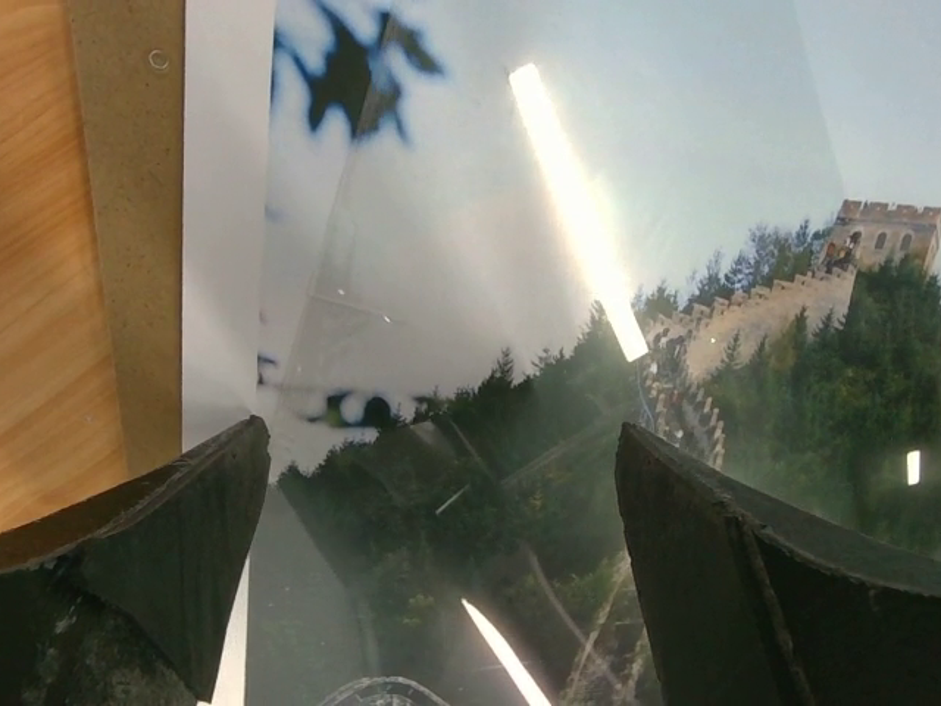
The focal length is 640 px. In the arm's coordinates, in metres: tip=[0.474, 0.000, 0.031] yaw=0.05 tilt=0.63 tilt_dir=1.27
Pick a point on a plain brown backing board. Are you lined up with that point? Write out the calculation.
Plain brown backing board: pixel (133, 44)
Spot straight below the gripper: (425, 410)
Error right in the picture ≈ -0.059 m
Error up in the picture ≈ 0.082 m
Picture right, in the arm's axes = (cos(yaw), sin(yaw)) = (cos(0.05), sin(0.05)) = (0.999, 0.050)
Picture up, in the arm's axes = (-sin(yaw), cos(yaw)) = (-0.050, 0.999)
Move = error right * picture right + error up * picture up = -0.059 * (0.999, 0.050) + 0.082 * (-0.050, 0.999) = (-0.063, 0.079) m
Goal = tip + move = (0.474, 0.000) + (-0.063, 0.079) = (0.411, 0.079) m
Length of the move = sqrt((-0.063)^2 + 0.079^2) = 0.101 m
Lined up (within 0.02 m)? 0.101 >= 0.02, so no
